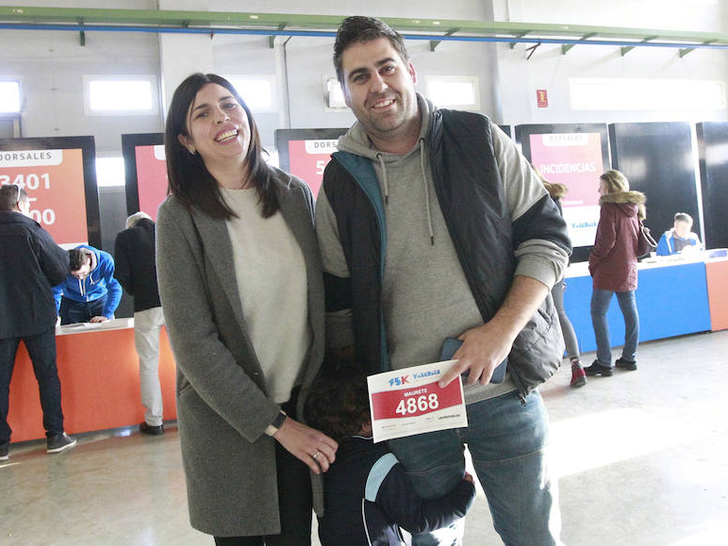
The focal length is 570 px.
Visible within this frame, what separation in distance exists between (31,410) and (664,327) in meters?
5.30

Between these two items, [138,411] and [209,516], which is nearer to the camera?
[209,516]

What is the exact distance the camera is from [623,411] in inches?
137

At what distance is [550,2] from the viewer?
832 centimetres

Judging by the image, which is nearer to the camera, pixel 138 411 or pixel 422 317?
pixel 422 317

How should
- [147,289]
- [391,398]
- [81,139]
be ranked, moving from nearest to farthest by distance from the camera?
[391,398]
[147,289]
[81,139]

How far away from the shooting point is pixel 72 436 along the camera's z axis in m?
3.86

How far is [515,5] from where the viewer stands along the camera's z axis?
26.5ft

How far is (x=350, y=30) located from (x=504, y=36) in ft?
22.6

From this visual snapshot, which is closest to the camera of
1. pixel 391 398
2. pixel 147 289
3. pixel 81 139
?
pixel 391 398

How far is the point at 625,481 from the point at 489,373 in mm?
1867

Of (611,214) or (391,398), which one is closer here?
(391,398)

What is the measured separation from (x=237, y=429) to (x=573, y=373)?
3.57 m

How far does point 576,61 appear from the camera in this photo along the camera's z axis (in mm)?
8516

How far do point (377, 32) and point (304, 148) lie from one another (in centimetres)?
491

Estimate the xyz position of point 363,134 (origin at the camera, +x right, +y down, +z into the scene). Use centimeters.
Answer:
(0, -30, 122)

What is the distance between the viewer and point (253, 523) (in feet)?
3.68

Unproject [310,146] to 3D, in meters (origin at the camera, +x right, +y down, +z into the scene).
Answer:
(-0.56, -1.34, 5.96)

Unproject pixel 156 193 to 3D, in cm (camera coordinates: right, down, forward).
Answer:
(-206, -79, 557)

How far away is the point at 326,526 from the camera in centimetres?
123

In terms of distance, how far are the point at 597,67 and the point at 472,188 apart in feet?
28.7

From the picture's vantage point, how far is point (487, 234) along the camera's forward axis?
112 cm

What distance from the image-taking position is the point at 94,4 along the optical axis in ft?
22.0
